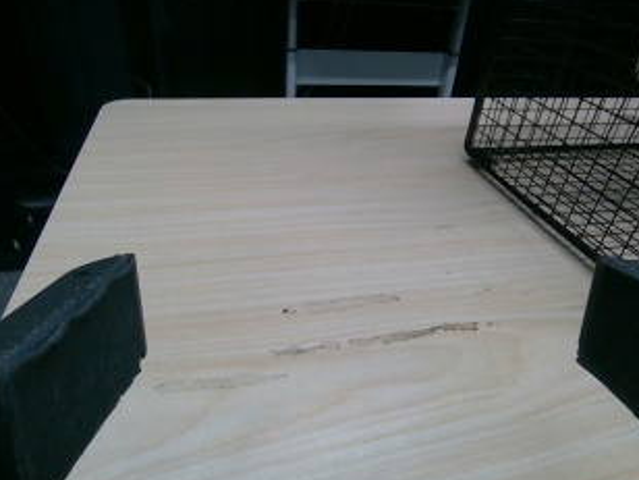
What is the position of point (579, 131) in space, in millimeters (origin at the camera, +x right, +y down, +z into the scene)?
(254, -106, 436)

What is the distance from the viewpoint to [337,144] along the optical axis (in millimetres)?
373

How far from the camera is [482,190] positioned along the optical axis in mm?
322

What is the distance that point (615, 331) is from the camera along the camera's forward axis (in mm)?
77

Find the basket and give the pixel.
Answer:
(608, 167)

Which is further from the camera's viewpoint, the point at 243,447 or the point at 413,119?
the point at 413,119

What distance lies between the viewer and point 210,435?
153 mm

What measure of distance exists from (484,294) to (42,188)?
151.7 cm

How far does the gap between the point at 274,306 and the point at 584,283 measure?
6.46 inches

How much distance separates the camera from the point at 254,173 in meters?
0.321

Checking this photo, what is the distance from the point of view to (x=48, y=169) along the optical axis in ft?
4.622

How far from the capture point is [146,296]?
0.210 metres

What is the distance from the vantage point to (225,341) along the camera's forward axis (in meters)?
0.189

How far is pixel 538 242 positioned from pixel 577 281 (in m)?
0.037

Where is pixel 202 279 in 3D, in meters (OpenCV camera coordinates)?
(-0.058, 0.019, 0.222)

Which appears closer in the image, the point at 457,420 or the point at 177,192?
the point at 457,420

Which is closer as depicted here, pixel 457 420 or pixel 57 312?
pixel 57 312

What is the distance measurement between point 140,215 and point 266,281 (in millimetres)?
98
